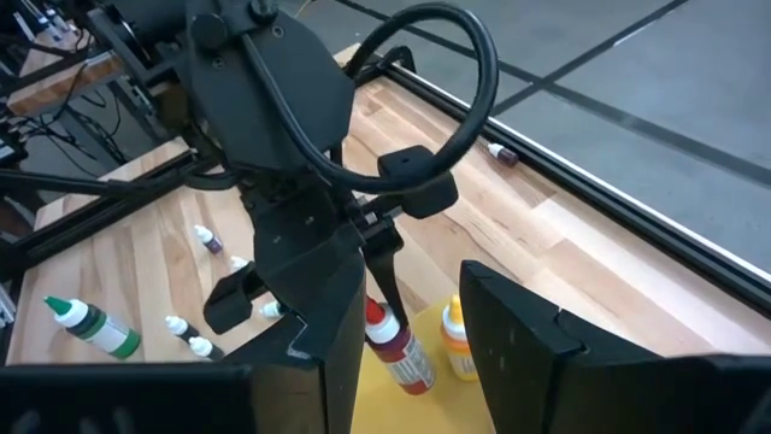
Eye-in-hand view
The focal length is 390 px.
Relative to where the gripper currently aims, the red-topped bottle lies 3mm left and 138mm down.
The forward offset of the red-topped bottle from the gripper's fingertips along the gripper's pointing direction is 144mm.
